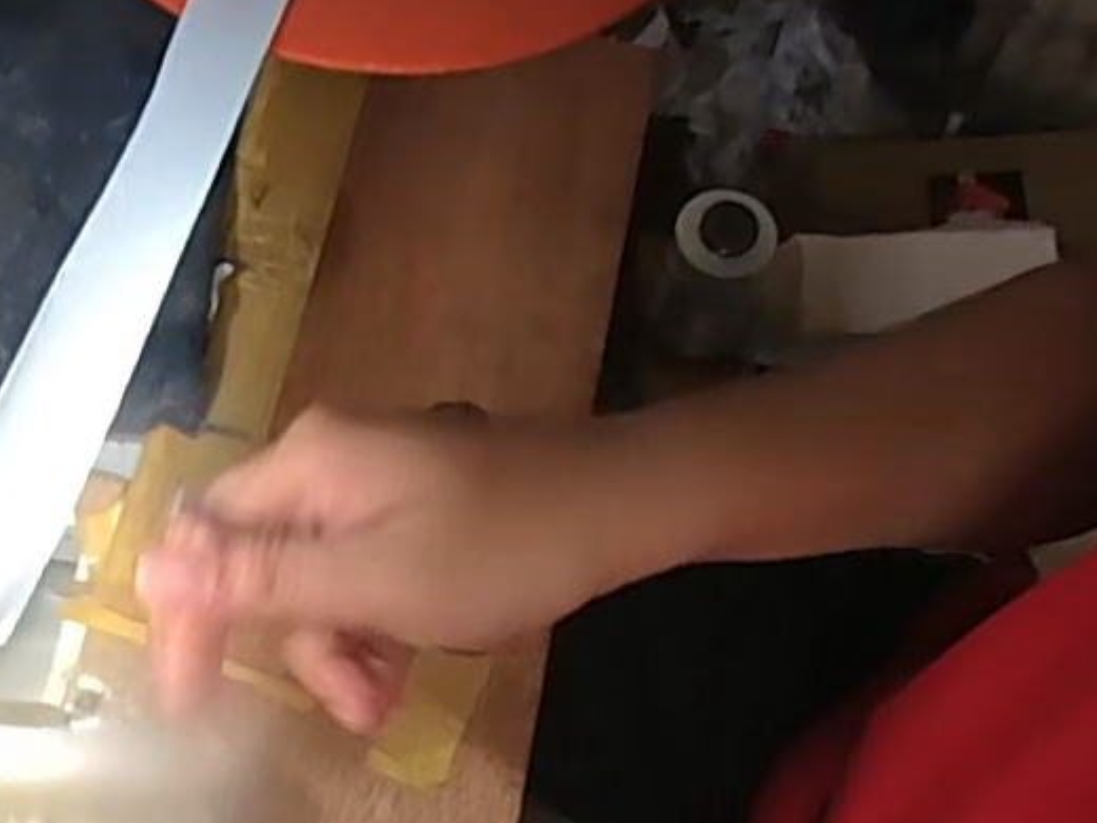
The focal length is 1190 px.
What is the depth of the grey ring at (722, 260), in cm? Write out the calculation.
Edge pixels: (673, 235), (779, 235)
True size: about 6.0 cm
Size in the image = 779 - 673 = 106 px
Distance = focal length * true size / size in the image = 1190 * 6.0 / 106 = 67.4 cm
